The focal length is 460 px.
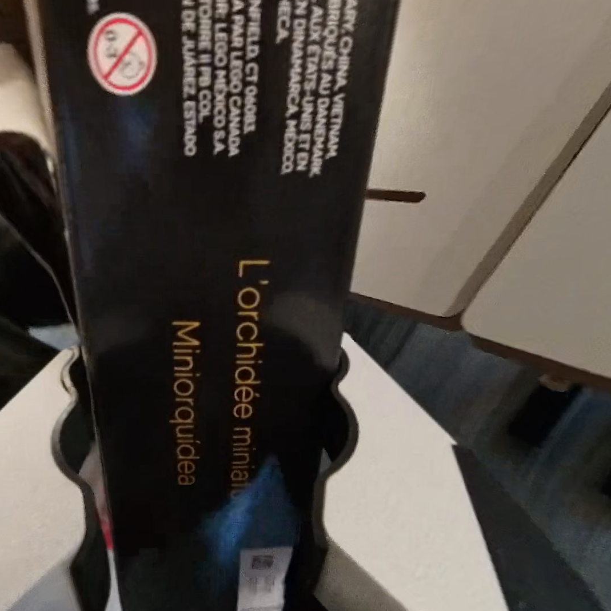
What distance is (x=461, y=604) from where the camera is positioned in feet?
0.207

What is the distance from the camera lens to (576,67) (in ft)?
2.459

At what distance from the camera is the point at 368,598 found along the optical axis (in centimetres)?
6.3

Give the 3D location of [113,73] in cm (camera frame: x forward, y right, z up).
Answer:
(7.6, -3.2, 3.7)

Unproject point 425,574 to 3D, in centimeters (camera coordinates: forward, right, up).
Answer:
(6.7, 1.7, -4.0)

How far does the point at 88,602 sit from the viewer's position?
63 mm

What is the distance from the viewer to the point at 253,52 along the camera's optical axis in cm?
8.1

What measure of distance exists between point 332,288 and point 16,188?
0.075 meters

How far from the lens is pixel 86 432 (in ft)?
0.319

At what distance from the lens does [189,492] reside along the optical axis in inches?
4.24

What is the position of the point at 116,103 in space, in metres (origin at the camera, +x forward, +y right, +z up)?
(0.078, -0.032, 0.033)

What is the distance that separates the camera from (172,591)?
118mm

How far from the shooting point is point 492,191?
2.267 ft
